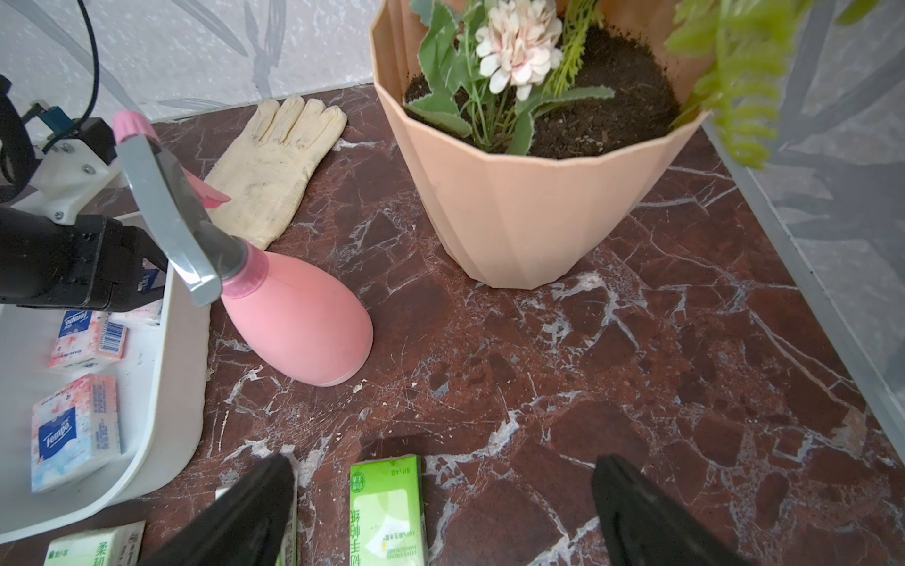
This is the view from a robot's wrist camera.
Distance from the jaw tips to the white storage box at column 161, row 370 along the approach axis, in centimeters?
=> About 13.1 cm.
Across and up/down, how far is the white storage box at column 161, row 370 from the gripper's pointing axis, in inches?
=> 8.7 in to the left, 3.1 in down.
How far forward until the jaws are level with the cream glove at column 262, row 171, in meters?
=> About 0.354 m.
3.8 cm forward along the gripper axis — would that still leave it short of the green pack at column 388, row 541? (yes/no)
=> Yes.
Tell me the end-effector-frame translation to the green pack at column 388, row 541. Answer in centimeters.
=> 3.8 cm to the left, 15.8 cm down, 6.0 cm forward.
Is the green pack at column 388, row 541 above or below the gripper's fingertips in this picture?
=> Below.
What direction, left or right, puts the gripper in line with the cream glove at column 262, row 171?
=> Left.
